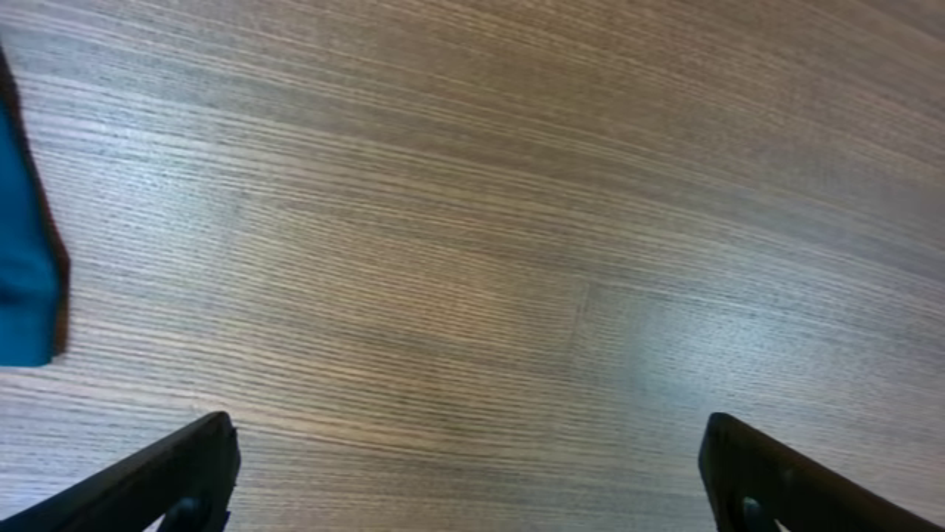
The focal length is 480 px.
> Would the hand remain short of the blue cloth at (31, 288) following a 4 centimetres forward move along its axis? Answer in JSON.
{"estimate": true}
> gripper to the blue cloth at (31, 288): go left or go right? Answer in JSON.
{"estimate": "left"}
